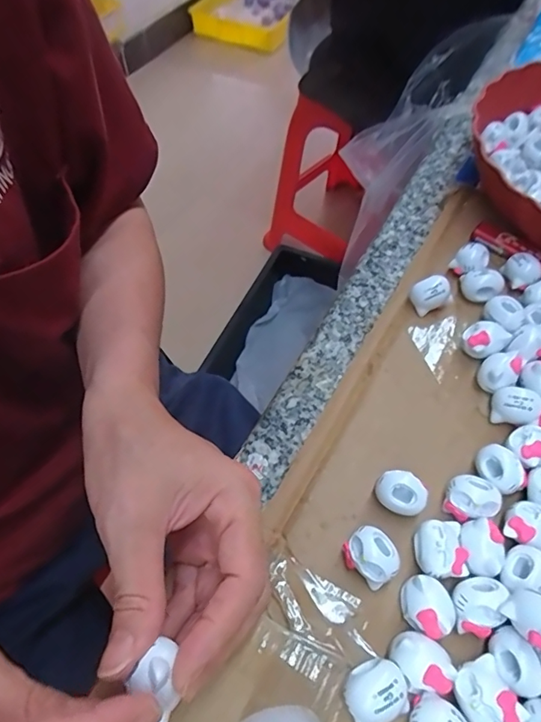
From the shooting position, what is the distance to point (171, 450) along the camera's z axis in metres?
0.209

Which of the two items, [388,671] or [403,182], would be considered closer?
[388,671]

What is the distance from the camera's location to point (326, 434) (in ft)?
0.925

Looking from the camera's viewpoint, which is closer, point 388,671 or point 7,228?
point 388,671

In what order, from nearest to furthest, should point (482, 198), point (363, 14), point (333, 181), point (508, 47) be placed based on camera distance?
point (482, 198)
point (508, 47)
point (363, 14)
point (333, 181)

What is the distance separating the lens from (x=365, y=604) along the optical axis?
0.231 metres

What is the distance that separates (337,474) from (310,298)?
0.916m

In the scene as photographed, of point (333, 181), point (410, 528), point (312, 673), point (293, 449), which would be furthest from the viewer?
point (333, 181)

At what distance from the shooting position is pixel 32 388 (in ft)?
0.938

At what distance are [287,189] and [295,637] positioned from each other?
110.6 cm

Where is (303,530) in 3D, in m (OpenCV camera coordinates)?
(0.017, 0.088, 0.249)

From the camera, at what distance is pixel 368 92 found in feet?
2.496

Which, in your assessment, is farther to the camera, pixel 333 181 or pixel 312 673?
pixel 333 181

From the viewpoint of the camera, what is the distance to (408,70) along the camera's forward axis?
676 mm

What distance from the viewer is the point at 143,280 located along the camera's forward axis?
0.327 metres

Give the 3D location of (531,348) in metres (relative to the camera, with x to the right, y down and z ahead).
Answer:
(0.155, -0.007, 0.287)

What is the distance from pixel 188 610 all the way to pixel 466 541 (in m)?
0.134

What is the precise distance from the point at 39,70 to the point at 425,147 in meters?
0.422

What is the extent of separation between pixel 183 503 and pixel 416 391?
0.160m

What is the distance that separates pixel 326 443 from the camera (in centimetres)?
27.8

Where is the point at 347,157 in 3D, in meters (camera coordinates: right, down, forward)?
(0.104, -0.272, 0.647)

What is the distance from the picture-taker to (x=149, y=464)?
20.2 cm

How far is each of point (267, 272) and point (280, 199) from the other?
0.198 m
